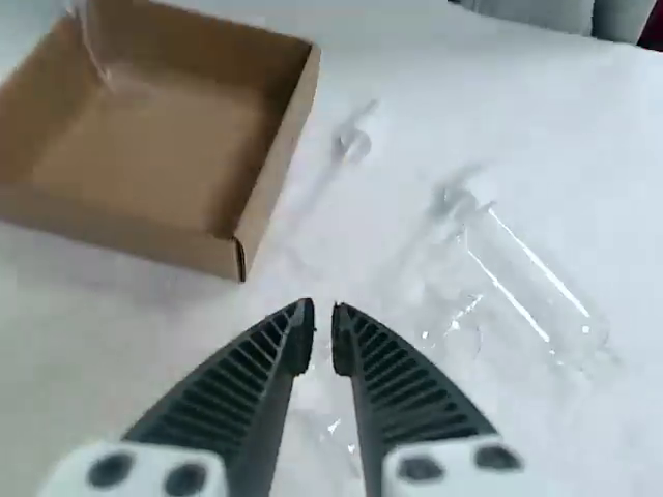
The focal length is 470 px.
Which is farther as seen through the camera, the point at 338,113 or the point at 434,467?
the point at 338,113

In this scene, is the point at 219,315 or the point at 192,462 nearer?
the point at 192,462

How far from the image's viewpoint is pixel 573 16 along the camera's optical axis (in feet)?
1.33

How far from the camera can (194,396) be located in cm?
9.4

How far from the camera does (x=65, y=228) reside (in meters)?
0.26

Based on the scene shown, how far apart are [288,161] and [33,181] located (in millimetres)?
151

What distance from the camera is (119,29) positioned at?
304 millimetres

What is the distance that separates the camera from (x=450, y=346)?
0.27 m

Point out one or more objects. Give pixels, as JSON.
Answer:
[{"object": "clear bottle", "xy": [518, 285]}]

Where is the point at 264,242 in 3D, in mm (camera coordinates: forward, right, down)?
(280, -46, -4)

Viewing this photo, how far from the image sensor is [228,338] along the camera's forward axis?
252mm

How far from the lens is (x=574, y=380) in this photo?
26.6 centimetres

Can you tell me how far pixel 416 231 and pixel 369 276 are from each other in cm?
4.6

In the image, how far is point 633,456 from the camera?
0.828 feet

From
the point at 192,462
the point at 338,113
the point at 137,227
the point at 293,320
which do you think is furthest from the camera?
the point at 338,113

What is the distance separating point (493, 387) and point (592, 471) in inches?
2.52

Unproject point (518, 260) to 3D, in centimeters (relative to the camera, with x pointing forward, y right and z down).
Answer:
(29.7, 11.3, 0.7)

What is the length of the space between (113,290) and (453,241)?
0.20 m
